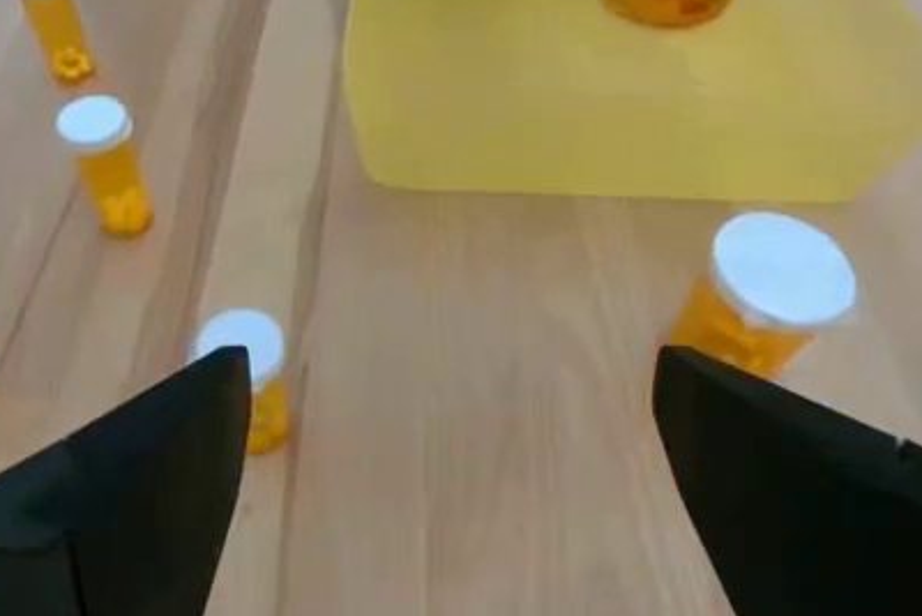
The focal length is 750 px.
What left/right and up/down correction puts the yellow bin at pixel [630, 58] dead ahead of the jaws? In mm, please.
Right: 126 mm, up: 9 mm.
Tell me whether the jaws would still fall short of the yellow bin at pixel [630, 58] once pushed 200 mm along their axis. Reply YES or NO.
YES.
